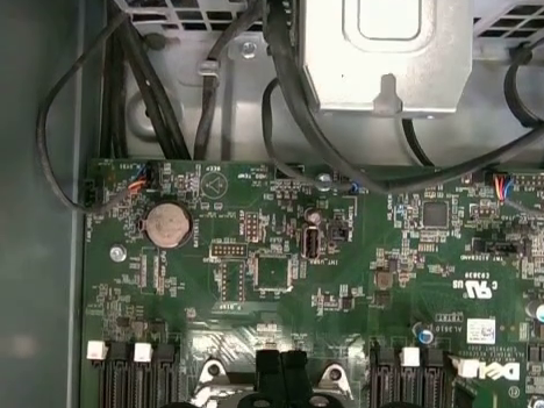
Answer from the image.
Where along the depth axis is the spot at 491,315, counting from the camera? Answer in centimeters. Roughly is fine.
22
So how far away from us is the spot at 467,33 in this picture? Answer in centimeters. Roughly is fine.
13
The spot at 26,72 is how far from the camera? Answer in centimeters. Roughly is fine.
16
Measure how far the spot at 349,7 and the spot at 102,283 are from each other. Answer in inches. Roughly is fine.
6
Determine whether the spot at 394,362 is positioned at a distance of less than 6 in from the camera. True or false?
false
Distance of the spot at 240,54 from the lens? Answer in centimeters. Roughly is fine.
22
